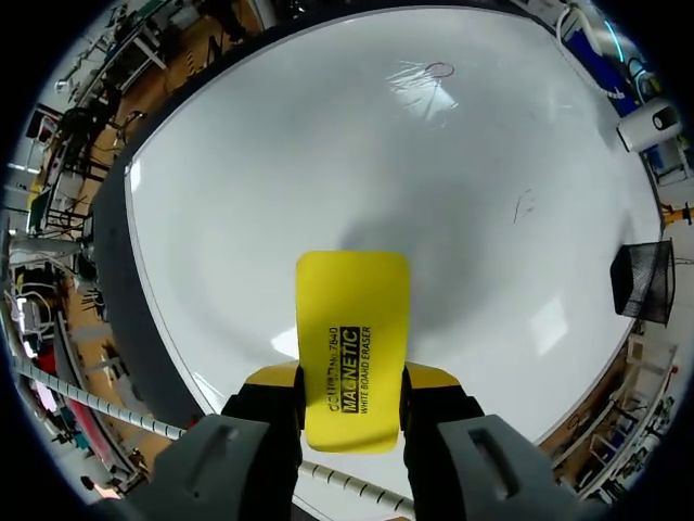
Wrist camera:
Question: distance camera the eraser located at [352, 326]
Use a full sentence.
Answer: Measured from the camera, the eraser located at [352, 326] is 0.088 m away.

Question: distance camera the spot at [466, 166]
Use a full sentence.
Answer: Measured from the camera, the spot at [466, 166] is 0.152 m away.

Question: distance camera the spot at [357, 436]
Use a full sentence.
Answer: Measured from the camera, the spot at [357, 436] is 0.086 m away.

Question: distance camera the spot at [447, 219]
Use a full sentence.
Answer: Measured from the camera, the spot at [447, 219] is 0.153 m away.

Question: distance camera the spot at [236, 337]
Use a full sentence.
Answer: Measured from the camera, the spot at [236, 337] is 0.162 m away.

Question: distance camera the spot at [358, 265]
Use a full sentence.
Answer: Measured from the camera, the spot at [358, 265] is 0.089 m away.

